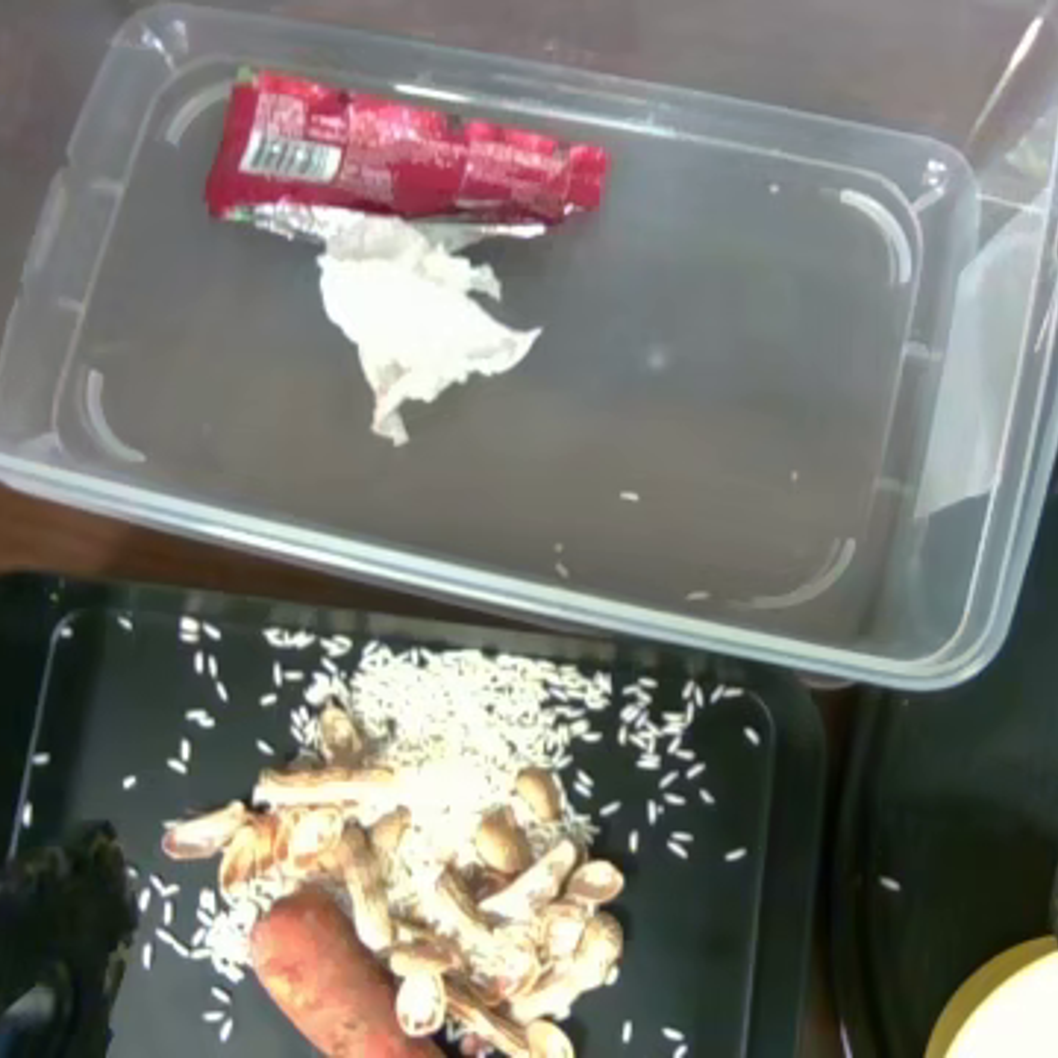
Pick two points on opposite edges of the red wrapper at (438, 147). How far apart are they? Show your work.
True size ≈ 13.7 cm
Opposite edges: (222, 145), (604, 149)
Size in the image = √((604 − 222)² + (149 − 145)²) = 382 px
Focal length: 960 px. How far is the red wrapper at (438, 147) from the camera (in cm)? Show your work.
Distance = focal length × true size ÷ size in the image = 960 × 13.7 ÷ 382 = 34.4 cm
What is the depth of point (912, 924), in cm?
29.7
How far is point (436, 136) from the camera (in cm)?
33.7
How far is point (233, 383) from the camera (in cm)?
33.9
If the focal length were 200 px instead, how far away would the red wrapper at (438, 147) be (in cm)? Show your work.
Distance = focal length × true size ÷ size in the image = 200 × 13.7 ÷ 382 = 7.2 cm
